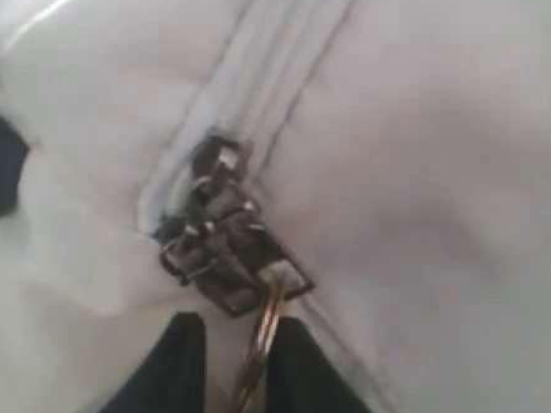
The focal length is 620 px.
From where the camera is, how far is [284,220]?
108 millimetres

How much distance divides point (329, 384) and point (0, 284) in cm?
8.3

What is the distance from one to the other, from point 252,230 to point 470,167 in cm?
3.6

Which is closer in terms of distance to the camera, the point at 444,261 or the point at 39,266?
the point at 444,261

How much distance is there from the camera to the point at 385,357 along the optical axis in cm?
11.1

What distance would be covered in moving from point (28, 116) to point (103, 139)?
0.64 inches

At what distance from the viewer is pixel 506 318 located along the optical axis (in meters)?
0.102

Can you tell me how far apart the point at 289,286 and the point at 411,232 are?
23 millimetres

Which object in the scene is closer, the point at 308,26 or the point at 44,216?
the point at 308,26

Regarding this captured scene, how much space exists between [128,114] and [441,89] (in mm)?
50

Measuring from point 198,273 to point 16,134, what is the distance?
0.057 metres

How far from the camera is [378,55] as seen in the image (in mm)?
100

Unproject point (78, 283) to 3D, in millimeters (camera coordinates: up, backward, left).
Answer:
(-16, -126, 41)

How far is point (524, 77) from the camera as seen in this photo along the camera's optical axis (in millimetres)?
94

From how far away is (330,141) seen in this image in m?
0.104

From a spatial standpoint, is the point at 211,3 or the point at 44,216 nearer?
the point at 211,3

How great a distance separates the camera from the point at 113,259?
119 millimetres

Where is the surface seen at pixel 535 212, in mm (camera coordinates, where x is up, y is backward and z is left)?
(-1, -98, -40)

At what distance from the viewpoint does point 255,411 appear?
0.114 meters

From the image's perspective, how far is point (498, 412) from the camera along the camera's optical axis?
0.340 feet

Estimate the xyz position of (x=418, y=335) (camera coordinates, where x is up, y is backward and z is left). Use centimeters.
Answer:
(-2.2, -10.9, -2.4)
